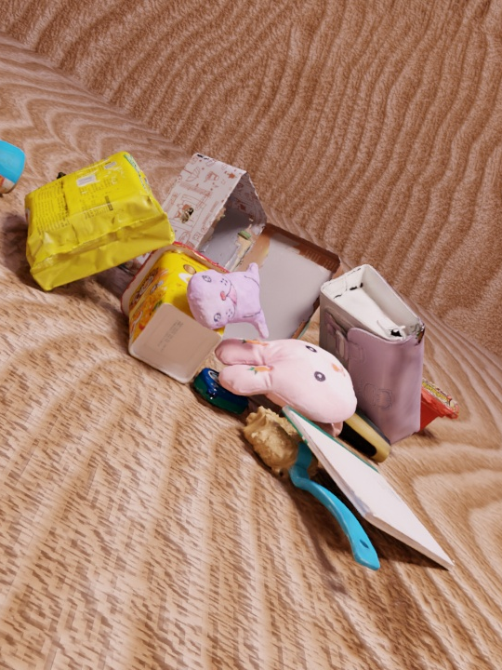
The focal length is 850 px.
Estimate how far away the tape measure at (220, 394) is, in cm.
91.4
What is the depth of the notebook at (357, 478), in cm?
86.6
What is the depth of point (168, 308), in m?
0.87
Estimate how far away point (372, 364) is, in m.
1.05
